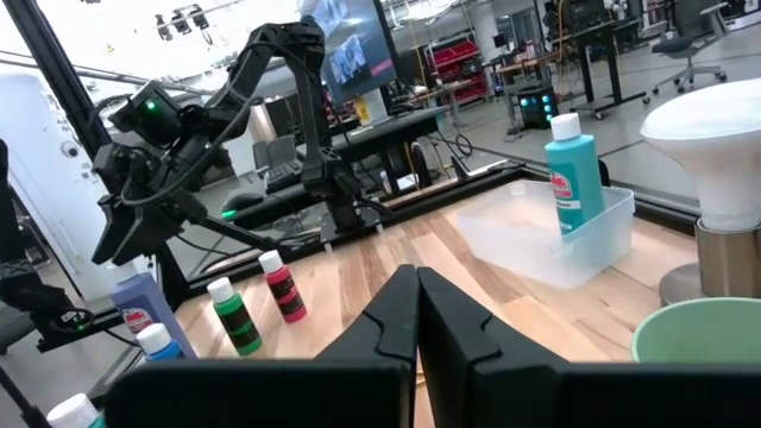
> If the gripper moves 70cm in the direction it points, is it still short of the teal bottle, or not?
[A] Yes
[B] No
B
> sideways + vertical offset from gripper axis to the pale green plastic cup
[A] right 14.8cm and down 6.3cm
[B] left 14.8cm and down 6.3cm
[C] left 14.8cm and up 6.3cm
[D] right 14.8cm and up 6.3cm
A
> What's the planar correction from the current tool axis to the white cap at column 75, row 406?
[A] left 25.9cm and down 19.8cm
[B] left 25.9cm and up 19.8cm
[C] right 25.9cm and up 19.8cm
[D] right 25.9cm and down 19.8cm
A
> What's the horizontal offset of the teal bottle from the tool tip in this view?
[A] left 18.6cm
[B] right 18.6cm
B
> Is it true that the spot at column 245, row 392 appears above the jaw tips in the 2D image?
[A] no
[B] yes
A
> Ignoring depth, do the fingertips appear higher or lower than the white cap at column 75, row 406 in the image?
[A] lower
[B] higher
B
